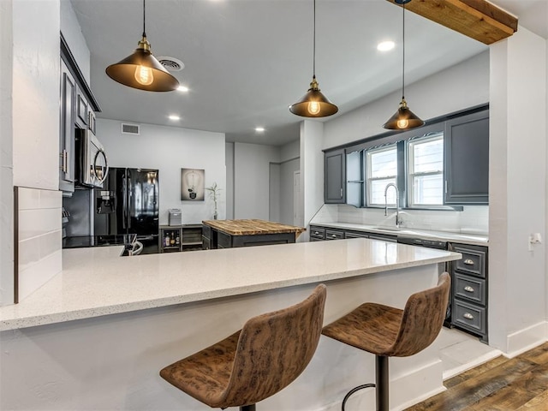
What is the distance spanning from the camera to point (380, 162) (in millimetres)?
4609

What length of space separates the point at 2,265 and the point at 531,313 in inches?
143

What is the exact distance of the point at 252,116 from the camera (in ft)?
17.2

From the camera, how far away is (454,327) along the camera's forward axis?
2906 millimetres

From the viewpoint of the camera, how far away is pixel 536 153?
2596 millimetres

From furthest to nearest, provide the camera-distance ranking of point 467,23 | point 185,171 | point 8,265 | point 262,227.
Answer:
point 185,171
point 262,227
point 467,23
point 8,265

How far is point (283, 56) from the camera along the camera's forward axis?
3.07 metres

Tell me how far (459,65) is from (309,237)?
3.29m

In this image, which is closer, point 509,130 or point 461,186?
point 509,130

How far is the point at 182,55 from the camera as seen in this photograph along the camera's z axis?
304 centimetres

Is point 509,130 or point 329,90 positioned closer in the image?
point 509,130

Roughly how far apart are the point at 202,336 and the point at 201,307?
13 cm

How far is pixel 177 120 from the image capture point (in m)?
5.49

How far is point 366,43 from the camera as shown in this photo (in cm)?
280

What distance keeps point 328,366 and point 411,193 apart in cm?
309

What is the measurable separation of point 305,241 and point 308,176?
118cm

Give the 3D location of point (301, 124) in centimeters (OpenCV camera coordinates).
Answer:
(52, -152, 546)

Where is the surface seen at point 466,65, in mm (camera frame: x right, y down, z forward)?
(2107, -1534, 3178)

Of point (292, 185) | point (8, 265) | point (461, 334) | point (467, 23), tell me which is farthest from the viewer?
point (292, 185)

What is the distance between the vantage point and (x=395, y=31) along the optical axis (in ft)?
8.54

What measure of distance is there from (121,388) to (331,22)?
2866 mm

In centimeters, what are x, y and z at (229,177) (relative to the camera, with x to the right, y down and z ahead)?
(-112, -69, 722)

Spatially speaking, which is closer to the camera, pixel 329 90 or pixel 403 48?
pixel 403 48
